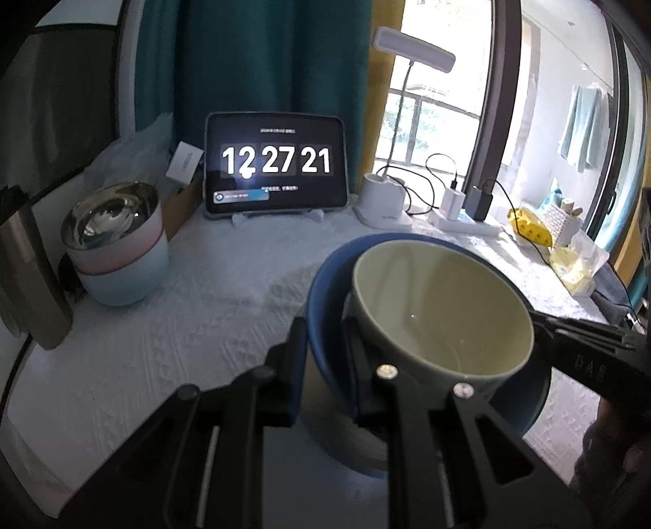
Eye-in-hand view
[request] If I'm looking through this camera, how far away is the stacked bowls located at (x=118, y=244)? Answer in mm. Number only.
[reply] 156
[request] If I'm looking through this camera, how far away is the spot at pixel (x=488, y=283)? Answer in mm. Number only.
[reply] 154
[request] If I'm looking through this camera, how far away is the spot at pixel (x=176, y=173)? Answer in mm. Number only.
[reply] 263
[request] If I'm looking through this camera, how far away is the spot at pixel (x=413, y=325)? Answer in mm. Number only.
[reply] 176
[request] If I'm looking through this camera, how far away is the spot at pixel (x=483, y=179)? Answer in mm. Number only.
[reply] 561
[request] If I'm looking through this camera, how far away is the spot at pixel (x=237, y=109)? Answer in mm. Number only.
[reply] 375
